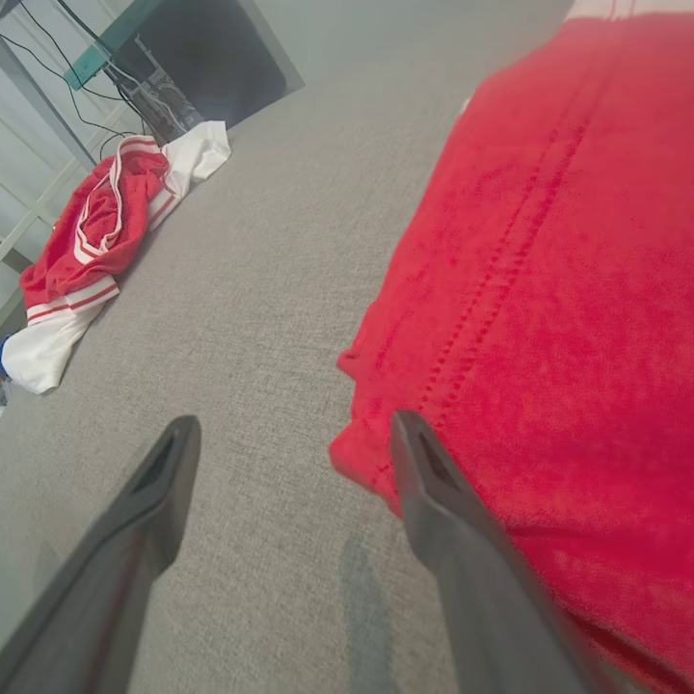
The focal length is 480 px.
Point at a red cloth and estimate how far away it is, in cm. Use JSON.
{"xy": [99, 229], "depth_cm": 40.8}
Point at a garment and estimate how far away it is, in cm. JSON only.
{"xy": [138, 184], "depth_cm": 41.4}
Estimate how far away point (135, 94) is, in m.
1.285
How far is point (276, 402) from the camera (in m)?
0.186
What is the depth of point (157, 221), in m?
0.413
